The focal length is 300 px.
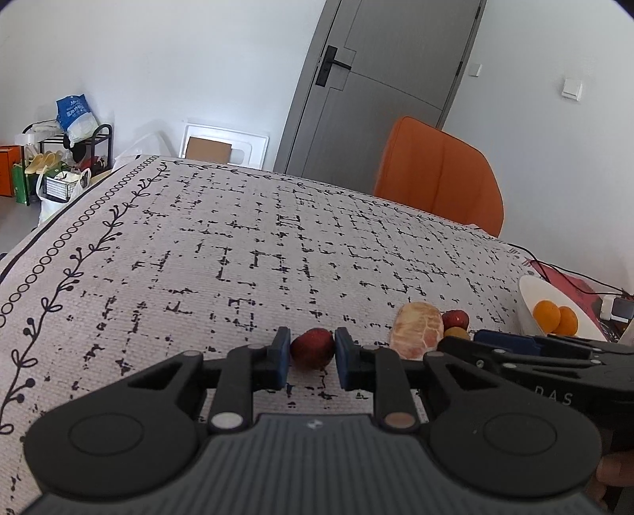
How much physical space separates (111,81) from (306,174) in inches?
51.62

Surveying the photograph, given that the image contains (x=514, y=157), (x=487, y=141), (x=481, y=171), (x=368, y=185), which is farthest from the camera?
(x=368, y=185)

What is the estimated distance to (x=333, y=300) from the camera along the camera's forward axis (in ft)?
0.699

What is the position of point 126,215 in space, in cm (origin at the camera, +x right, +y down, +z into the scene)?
(-17.1, -4.4, 22.6)

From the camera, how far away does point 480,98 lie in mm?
1203

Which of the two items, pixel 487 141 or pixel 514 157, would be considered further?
pixel 487 141

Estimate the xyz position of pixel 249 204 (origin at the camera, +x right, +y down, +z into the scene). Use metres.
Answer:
(-0.069, -0.065, 0.308)

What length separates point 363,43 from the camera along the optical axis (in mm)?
1220

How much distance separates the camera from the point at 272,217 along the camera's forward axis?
0.298 meters

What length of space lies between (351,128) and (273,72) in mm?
532

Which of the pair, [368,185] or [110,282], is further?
[368,185]

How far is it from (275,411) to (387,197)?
1.876ft

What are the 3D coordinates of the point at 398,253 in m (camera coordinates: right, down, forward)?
(0.093, -0.012, 0.314)

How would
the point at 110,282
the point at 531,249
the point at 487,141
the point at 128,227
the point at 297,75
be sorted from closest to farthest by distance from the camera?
the point at 110,282, the point at 128,227, the point at 531,249, the point at 487,141, the point at 297,75

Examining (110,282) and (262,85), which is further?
(262,85)

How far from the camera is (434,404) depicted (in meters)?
0.077

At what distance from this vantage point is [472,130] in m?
1.280

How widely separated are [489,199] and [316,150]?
41.20 inches

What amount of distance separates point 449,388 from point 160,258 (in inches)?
7.90

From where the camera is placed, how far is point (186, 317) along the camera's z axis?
0.162 m

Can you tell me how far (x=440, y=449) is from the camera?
4.7 centimetres

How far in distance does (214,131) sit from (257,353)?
1.580 meters

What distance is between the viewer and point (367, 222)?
0.353 m
